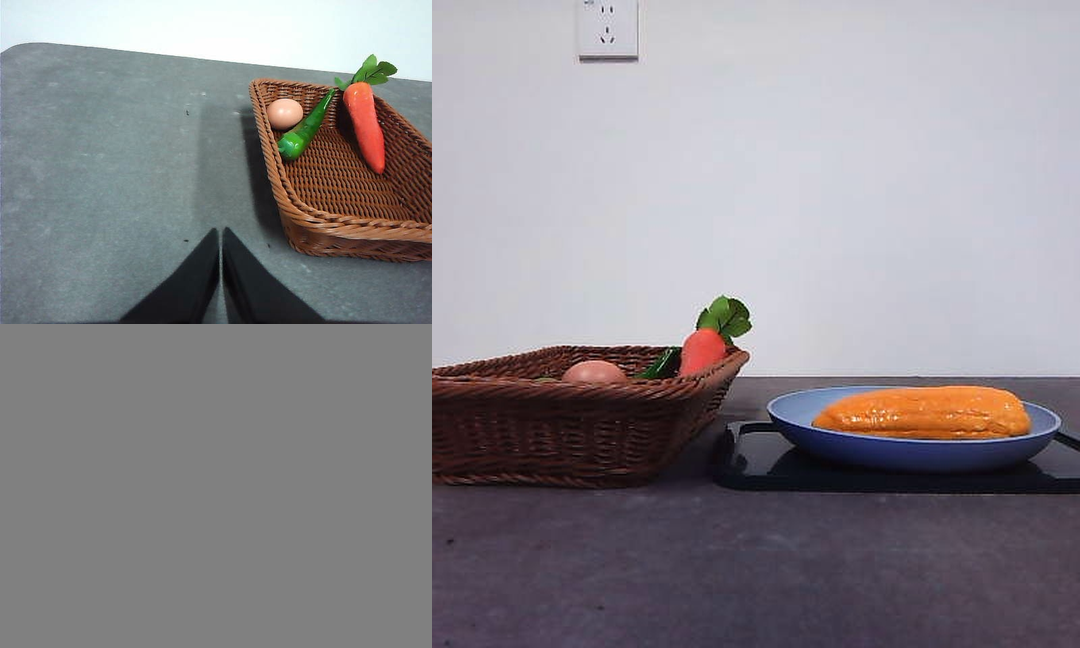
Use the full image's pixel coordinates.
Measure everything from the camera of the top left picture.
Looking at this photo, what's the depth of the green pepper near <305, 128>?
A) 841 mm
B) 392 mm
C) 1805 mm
B)
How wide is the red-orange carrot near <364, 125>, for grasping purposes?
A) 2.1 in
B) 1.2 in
B)
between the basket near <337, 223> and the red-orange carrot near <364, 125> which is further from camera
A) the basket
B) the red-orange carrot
B)
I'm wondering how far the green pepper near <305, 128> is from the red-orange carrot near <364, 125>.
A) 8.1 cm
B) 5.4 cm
A)
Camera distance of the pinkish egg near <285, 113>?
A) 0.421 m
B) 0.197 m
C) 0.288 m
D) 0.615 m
A)
